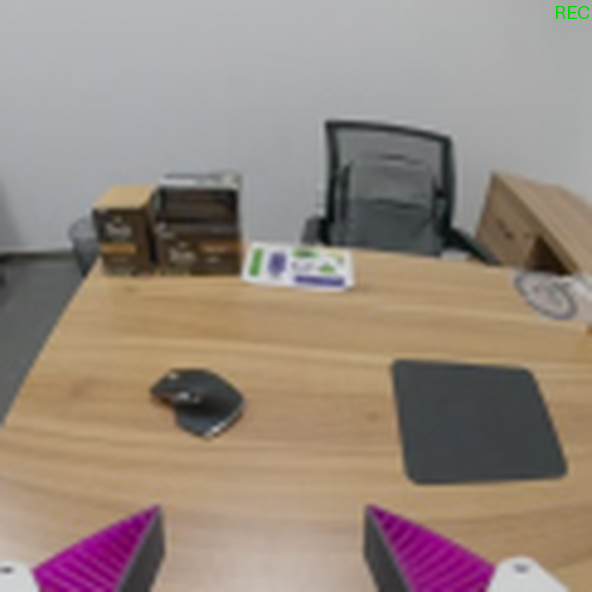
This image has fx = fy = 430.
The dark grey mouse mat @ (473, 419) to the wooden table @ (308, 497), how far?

They're about 260 mm apart.

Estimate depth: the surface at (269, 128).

1769 mm or so.

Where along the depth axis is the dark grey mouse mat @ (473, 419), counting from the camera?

I'd say 534 mm.

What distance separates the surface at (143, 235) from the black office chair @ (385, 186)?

Roughly 746 mm.

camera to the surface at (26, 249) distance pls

That's 2061 mm.

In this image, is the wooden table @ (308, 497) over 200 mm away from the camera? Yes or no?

Yes

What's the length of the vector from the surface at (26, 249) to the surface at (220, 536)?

Somewhere around 2278 mm.

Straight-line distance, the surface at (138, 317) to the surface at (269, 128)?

Around 1365 mm, point to point.

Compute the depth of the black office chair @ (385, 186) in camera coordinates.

I'd estimate 1184 mm.

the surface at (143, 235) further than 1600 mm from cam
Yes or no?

No

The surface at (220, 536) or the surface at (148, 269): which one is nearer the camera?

Closer: the surface at (220, 536)

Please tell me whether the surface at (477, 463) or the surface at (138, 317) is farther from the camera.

It's the surface at (138, 317).

